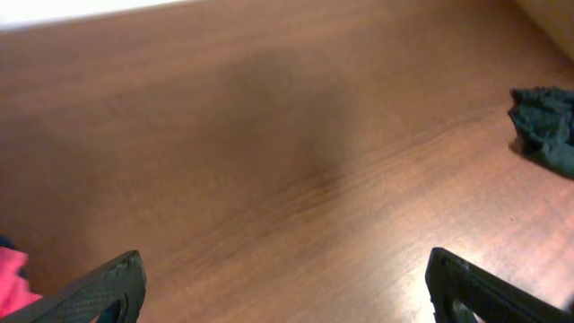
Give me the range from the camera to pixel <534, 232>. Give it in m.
0.476
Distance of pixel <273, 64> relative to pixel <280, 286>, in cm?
34.4
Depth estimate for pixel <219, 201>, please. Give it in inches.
14.8
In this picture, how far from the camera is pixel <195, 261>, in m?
0.341
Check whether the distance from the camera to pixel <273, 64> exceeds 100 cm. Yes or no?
No
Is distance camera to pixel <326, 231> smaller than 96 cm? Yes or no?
Yes
